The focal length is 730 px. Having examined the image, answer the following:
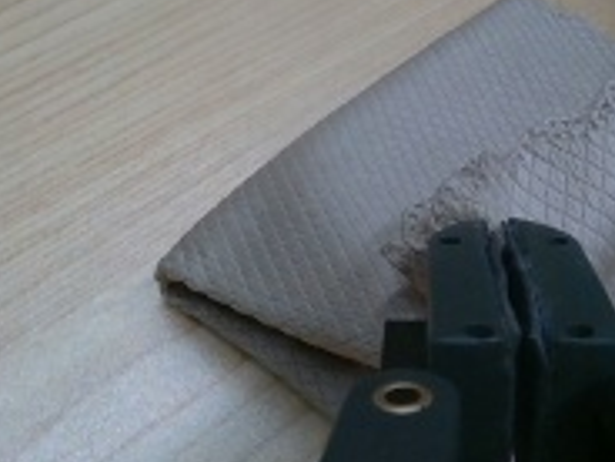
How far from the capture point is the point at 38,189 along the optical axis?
17.1 cm

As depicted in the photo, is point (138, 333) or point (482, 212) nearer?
point (482, 212)

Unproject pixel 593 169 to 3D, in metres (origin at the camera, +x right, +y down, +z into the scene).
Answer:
(0.045, -0.010, 0.108)

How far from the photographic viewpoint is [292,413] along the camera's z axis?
144mm

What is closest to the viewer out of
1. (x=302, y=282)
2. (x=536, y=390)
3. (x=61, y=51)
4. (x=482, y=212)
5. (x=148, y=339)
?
(x=536, y=390)

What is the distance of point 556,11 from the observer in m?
0.194

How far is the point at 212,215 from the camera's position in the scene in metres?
0.151

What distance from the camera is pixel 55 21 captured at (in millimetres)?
200

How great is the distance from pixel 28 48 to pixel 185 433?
109 mm

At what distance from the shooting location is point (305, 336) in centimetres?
12.6

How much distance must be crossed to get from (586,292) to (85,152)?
12.9 cm

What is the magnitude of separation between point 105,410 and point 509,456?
0.300ft

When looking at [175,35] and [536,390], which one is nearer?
[536,390]

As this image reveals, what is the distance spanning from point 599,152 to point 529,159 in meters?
0.012

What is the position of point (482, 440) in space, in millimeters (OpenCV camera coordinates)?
(18, 22, 74)

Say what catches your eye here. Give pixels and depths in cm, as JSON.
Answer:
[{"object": "fabric", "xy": [583, 155], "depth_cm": 10.8}]

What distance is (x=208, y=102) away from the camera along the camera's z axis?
188mm

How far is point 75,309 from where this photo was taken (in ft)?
0.509
